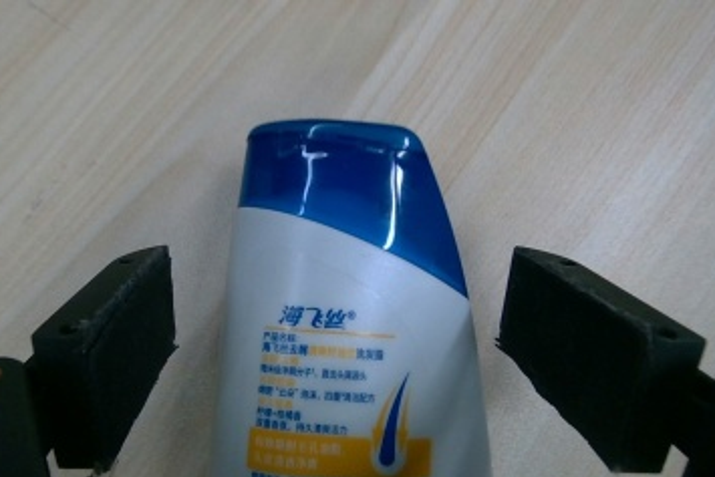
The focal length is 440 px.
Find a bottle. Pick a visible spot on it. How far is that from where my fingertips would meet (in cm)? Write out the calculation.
Where the fingertips would meet: at (337, 270), depth ≈ 11.4 cm
Bottle: at (353, 333), depth ≈ 8.4 cm
Forward = object depth - fingertip depth = 8.4 - 11.4 = -3.0 cm
Right of the fingertips ≈ 0.1 cm
Down from the fingertips ≈ 1.0 cm
Distance = √(forward² + right² + down²) = √((-3.0)² + 0.1² + 1.0²) = 3.2 cm
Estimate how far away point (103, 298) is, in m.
0.072
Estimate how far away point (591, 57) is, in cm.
12.9
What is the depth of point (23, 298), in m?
0.128
